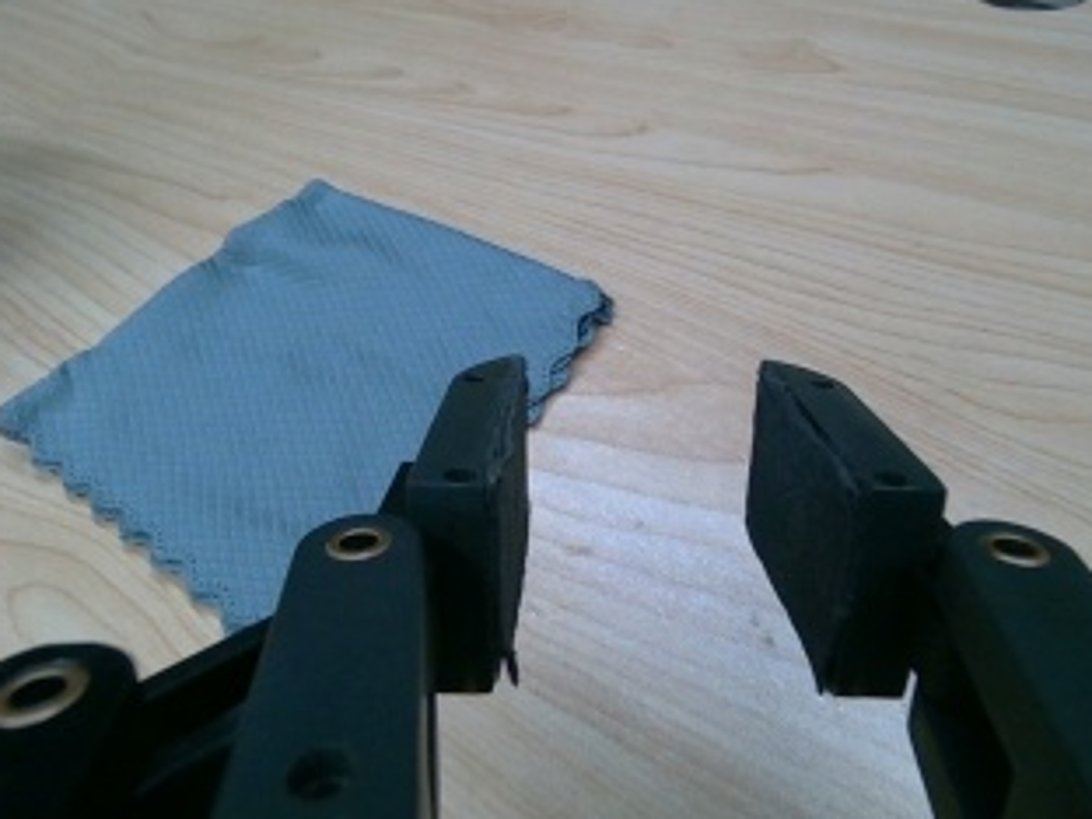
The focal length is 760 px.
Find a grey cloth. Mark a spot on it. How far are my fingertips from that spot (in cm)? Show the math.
Where the fingertips would meet: pixel (640, 443), depth ~ 11.2 cm
Grey cloth: pixel (232, 421), depth ~ 19.8 cm
Forward = object depth - fingertip depth = 19.8 - 11.2 = 8.6 cm
Right of the fingertips ~ -9.9 cm
Down from the fingertips ~ 0.0 cm
Total distance = sqrt(forward**2 + right**2 + down**2) = sqrt(8.6**2 + (-9.9)**2 + 0.0**2) = 13.1 cm
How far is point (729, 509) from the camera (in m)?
0.166
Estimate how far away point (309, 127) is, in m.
0.298
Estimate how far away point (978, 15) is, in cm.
29.0
